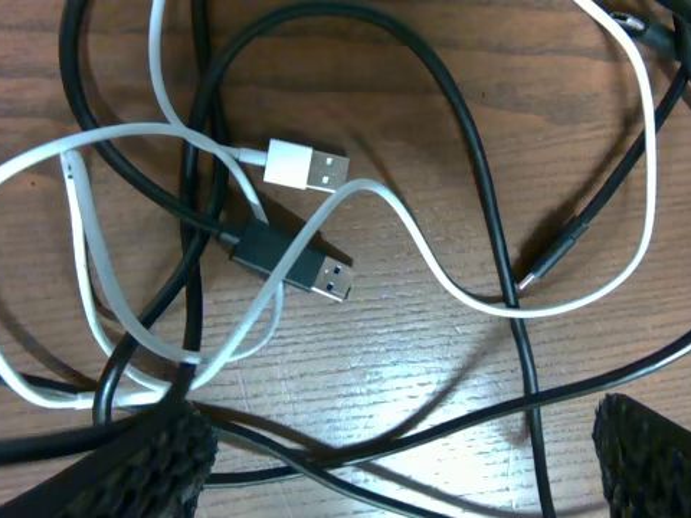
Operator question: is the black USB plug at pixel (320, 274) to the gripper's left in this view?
yes

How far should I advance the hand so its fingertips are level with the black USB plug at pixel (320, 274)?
68 mm.

